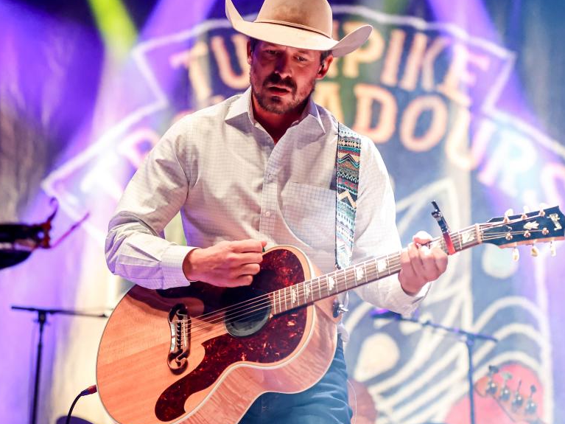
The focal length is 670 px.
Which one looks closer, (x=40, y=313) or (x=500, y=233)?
(x=500, y=233)

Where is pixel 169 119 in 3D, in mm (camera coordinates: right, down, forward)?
(-916, -748, 5474)

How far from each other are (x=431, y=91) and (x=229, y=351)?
3.71 meters

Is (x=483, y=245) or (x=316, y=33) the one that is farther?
(x=483, y=245)

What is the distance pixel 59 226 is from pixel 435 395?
324cm

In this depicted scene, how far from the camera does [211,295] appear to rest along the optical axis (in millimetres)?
2598

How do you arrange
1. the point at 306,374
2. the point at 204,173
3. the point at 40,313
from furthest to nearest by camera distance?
the point at 40,313 > the point at 204,173 > the point at 306,374

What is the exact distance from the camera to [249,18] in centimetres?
551

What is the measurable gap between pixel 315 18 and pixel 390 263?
1185 mm

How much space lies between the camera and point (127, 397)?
2449mm

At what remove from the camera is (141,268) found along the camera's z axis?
2.64 meters

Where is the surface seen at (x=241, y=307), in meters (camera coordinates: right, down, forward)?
(-0.15, 0.35, 2.51)

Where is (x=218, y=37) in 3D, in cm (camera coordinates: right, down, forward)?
(-53, -145, 560)

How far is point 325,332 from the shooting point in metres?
2.42

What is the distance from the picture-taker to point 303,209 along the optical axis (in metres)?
2.84

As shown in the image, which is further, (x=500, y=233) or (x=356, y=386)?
(x=356, y=386)

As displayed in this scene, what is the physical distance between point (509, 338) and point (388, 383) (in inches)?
39.6

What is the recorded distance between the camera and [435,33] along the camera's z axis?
5555mm

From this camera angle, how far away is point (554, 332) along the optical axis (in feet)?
17.1

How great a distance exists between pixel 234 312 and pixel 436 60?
3726 mm

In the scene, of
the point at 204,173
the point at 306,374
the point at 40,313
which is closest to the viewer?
the point at 306,374

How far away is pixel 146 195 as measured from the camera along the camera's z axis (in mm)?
2852

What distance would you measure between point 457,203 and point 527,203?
1.77 feet
